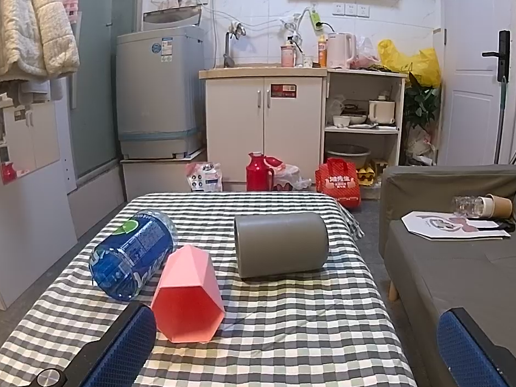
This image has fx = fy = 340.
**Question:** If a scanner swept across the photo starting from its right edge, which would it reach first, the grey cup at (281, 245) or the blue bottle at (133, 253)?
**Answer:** The grey cup

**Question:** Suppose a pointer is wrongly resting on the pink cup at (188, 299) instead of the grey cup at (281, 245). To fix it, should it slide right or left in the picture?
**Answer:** Right

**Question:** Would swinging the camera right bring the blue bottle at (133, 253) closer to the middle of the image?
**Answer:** No

